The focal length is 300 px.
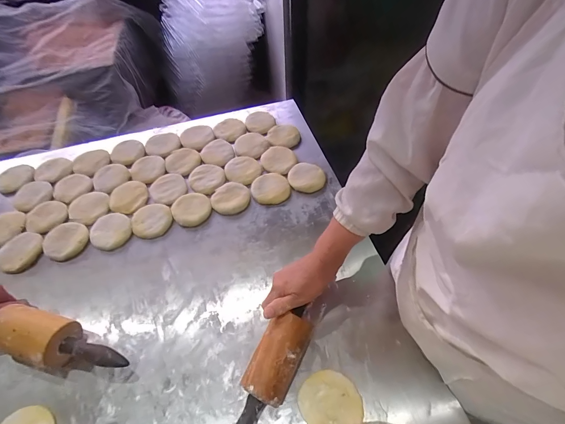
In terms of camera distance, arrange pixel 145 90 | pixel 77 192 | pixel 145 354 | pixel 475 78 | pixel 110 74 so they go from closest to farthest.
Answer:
pixel 475 78 < pixel 145 354 < pixel 77 192 < pixel 110 74 < pixel 145 90

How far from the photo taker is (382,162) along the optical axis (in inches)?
14.92

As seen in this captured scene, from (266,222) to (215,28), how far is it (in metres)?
0.726

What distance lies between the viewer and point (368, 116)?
123.7 cm

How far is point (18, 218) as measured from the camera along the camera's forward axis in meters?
0.644

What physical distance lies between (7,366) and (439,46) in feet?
2.441

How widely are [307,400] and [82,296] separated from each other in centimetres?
43.1

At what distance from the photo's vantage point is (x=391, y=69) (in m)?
1.098

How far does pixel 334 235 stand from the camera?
0.442 meters

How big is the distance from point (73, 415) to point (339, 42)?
3.718 feet

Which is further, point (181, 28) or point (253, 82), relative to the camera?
point (253, 82)

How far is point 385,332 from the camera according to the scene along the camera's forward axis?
0.512 m

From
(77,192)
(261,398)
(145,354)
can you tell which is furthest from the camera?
(77,192)

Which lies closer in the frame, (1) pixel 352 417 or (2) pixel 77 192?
(1) pixel 352 417

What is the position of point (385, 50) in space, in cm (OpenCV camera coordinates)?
(35.2, -55.3, 104.4)

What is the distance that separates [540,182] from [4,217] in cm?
87.0

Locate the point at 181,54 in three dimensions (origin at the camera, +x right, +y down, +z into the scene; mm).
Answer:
(-362, -565, 1082)

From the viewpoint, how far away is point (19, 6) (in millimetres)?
1101

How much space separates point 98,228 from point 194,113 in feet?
2.437

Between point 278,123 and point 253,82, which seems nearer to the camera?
point 278,123

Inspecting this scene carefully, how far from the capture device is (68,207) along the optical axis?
66.9 centimetres

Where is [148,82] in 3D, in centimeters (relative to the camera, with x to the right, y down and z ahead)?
(-50.2, -48.4, 113.3)

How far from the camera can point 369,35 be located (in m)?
0.991
